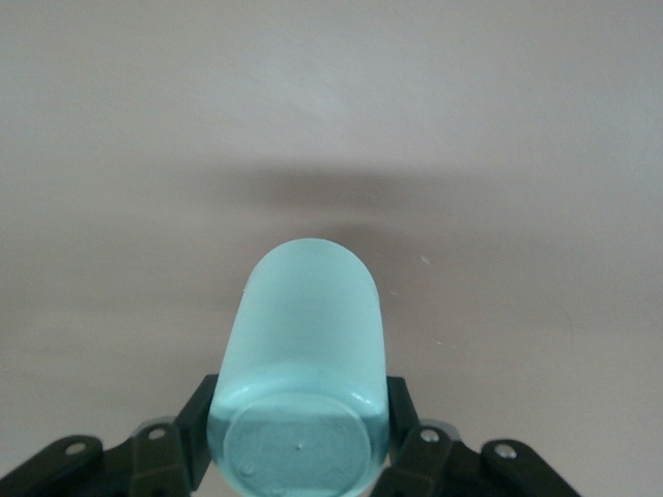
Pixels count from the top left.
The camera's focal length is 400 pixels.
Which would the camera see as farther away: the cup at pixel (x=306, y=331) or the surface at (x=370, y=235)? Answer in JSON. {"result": "surface at (x=370, y=235)"}
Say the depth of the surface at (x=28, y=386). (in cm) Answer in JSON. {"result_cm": 37.1}
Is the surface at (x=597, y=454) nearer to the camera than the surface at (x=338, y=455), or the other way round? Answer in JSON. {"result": "surface at (x=338, y=455)"}
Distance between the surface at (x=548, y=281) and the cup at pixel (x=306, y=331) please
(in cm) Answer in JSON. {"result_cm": 28.9}
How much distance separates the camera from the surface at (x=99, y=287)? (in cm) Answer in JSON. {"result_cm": 34.5}
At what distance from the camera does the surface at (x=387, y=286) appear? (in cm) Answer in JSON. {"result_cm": 34.7}
